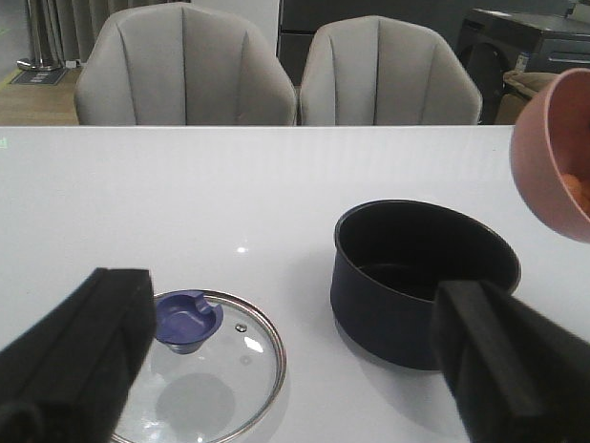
Prompt: What's the depth to the blue-purple knob?
Response: 15.4 inches.

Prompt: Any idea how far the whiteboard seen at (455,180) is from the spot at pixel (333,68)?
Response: Not in this picture.

